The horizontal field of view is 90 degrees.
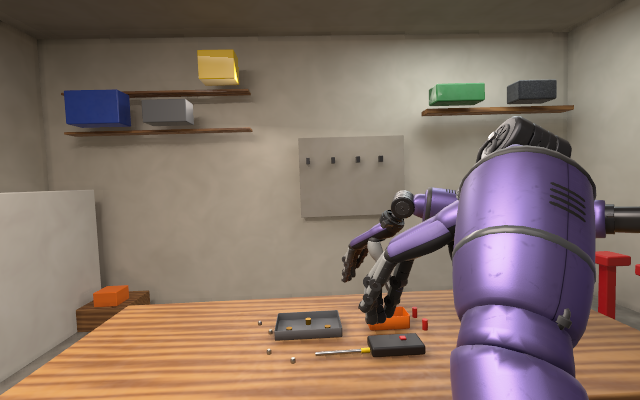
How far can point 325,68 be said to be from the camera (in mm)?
3664

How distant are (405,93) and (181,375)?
11.699 ft

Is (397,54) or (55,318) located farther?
(397,54)

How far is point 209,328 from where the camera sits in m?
1.245

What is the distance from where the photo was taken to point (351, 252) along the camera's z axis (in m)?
1.253

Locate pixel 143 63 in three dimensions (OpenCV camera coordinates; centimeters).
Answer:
(-195.6, -151.3, 356.8)

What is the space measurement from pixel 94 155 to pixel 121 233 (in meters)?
0.919

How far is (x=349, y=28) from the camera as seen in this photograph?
349.3 centimetres

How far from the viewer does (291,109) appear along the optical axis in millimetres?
3671

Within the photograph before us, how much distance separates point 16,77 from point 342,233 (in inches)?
146.92

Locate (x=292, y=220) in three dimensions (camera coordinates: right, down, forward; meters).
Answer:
(-0.320, 0.238, 3.741)

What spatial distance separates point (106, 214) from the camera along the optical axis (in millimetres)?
3639

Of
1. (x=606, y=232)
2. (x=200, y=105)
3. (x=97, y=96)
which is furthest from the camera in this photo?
(x=200, y=105)

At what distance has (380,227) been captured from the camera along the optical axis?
116.7 cm

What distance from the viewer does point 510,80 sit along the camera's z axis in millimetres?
3771

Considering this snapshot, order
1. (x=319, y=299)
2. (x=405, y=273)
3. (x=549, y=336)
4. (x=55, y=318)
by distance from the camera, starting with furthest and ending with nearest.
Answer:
(x=55, y=318) → (x=319, y=299) → (x=405, y=273) → (x=549, y=336)

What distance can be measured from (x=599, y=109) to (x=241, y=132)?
3866 mm

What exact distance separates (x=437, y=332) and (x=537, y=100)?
10.494 ft

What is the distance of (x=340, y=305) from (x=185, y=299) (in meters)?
2.916

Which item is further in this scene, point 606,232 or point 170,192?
point 170,192

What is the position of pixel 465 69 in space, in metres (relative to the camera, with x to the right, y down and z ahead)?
(1.690, -1.516, 3.739)

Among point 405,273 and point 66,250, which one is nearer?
point 405,273

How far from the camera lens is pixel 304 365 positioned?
972 millimetres
